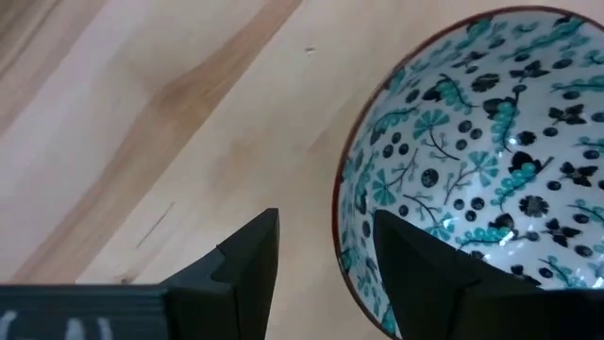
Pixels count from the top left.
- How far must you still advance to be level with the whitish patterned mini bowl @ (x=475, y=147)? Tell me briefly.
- 42mm from the fingertips.
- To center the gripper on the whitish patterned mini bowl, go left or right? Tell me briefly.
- That's right.
